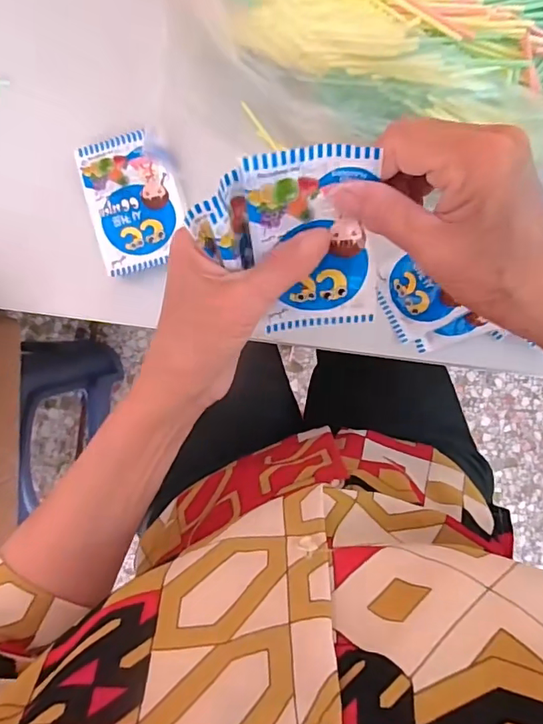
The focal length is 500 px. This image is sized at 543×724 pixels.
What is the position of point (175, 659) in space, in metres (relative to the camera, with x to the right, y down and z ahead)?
(-0.041, 0.127, 0.215)

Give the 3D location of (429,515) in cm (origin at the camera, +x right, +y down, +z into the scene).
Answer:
(10.4, 10.1, 33.1)

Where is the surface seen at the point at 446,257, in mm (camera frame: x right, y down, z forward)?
(81, -48, 232)

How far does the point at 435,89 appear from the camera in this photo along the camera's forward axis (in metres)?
0.33

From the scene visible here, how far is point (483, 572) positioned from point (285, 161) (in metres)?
0.21

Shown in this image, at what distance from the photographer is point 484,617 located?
0.718 feet

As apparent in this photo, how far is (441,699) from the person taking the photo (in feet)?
0.63

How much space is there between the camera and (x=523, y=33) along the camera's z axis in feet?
1.05

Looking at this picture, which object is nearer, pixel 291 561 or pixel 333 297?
pixel 291 561

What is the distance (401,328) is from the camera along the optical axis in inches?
15.73

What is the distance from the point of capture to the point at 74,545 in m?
0.28

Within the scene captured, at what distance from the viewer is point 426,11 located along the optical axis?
0.32 metres

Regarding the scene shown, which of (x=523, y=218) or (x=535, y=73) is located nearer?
(x=523, y=218)

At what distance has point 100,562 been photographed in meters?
0.30

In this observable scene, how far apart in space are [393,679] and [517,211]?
196 mm

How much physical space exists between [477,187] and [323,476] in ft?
0.79

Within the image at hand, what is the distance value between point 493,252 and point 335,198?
3.02 inches

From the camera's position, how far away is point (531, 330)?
9.26 inches

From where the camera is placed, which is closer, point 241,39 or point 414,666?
point 414,666

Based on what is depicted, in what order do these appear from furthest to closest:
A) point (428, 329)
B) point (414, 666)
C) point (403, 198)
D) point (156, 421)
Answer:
point (428, 329) → point (156, 421) → point (403, 198) → point (414, 666)

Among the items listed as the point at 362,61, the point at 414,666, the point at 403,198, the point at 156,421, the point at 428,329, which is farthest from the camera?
the point at 428,329

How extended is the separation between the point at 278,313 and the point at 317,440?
0.632ft

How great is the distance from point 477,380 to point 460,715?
0.97 meters
